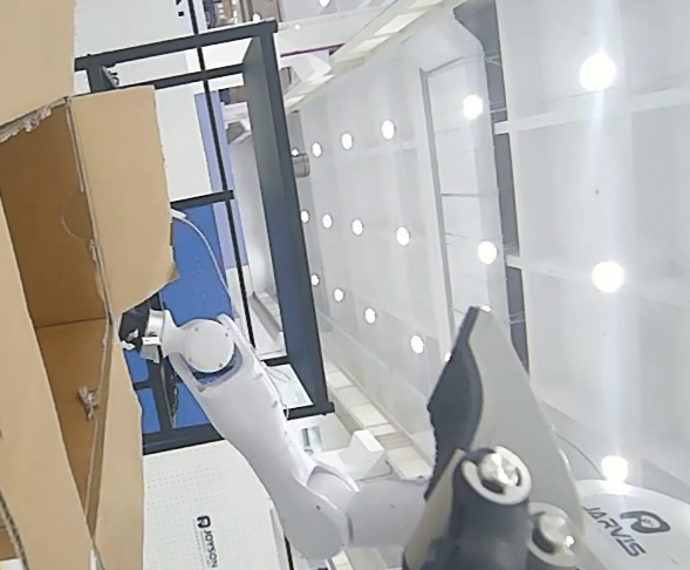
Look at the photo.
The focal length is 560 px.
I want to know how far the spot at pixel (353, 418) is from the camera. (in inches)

About 282.1 inches

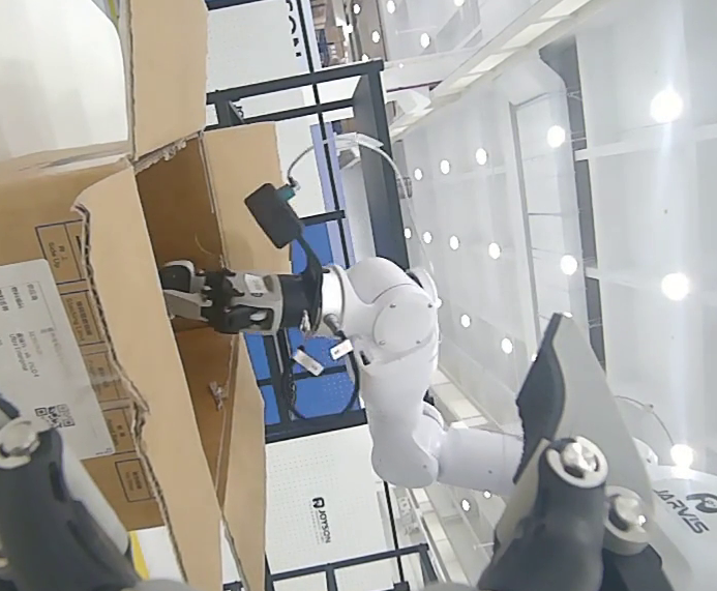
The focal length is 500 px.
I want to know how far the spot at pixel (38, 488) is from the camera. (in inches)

About 2.8 inches

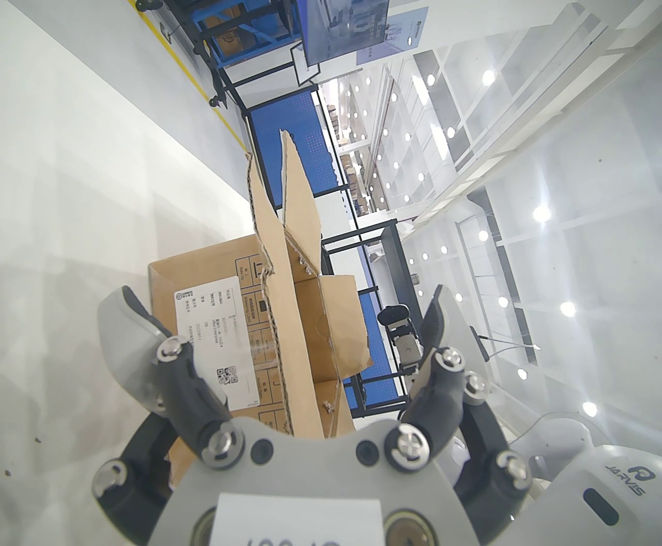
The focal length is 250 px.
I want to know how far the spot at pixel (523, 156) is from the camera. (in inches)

About 151.3 inches

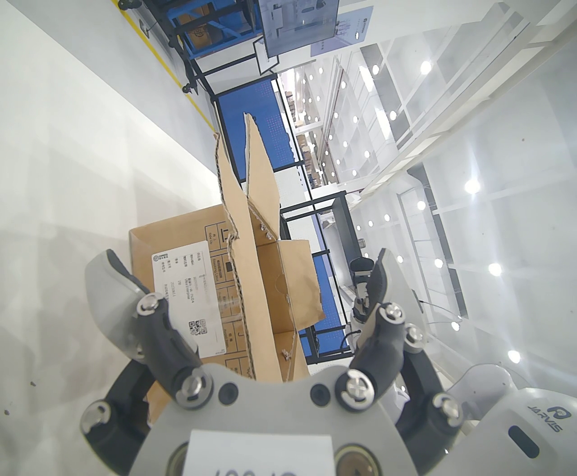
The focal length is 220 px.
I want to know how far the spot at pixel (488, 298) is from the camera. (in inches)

About 152.8 inches

